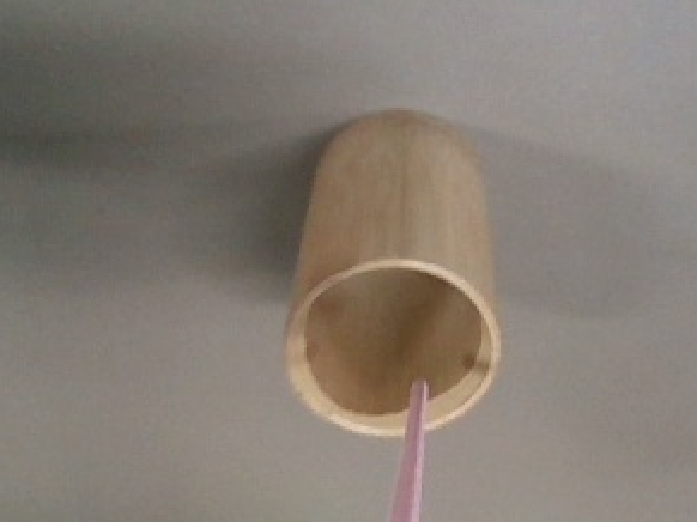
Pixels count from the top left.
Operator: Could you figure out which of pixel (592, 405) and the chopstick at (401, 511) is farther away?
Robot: pixel (592, 405)
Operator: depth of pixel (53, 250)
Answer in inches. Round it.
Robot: approximately 19 inches
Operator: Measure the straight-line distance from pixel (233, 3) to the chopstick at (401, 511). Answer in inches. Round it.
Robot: approximately 10 inches
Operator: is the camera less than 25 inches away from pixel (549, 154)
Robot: yes
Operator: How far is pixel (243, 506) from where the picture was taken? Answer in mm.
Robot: approximately 575 millimeters
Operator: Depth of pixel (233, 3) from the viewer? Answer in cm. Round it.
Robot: approximately 40 centimeters
